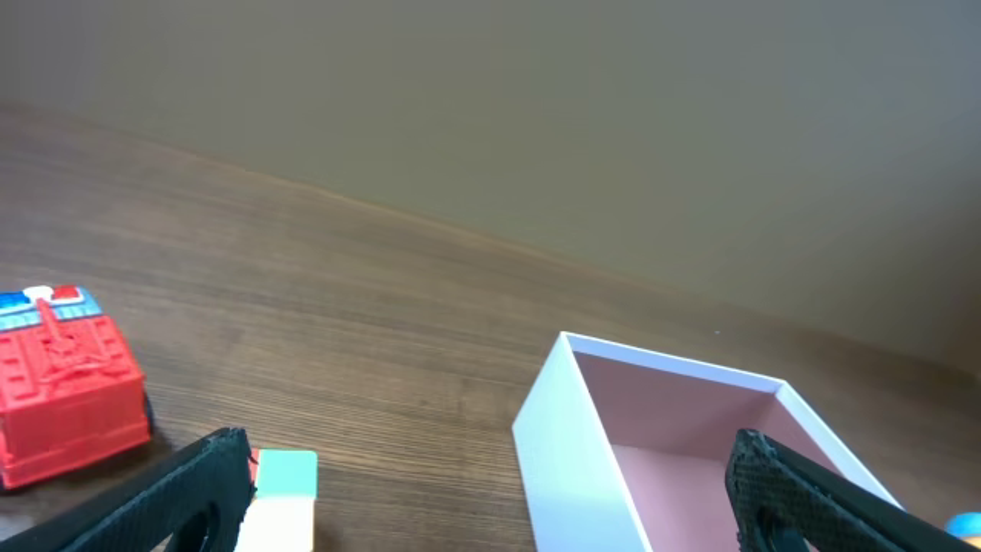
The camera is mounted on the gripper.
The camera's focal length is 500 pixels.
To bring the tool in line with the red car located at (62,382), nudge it left.
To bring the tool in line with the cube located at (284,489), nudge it left.
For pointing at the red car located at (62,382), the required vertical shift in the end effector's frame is down.
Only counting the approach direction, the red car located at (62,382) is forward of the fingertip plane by 9.0 cm.
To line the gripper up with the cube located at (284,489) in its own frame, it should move 8.8 cm to the left and 10.3 cm down.
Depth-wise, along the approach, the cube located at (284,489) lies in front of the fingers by 7.9 cm.
